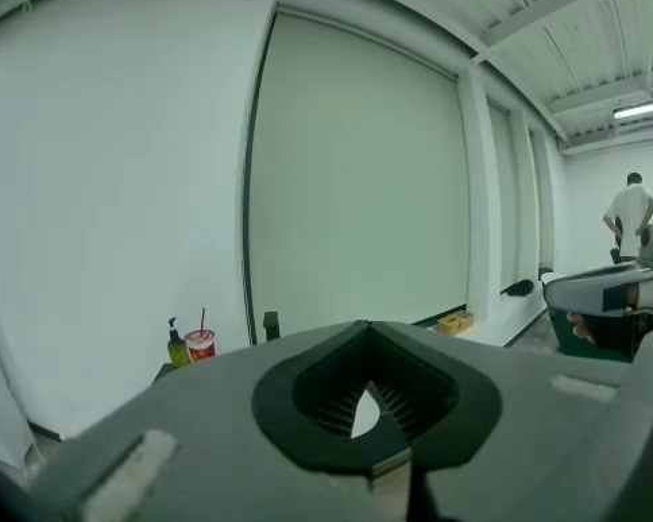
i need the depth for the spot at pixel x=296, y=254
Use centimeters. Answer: about 98.3 cm
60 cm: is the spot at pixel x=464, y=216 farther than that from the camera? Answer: yes
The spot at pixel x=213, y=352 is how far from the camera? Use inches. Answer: about 23.0 in
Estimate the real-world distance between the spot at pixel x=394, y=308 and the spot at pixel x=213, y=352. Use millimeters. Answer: about 954 mm
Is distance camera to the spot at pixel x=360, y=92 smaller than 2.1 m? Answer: yes
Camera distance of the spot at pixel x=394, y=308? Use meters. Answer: about 1.185 m
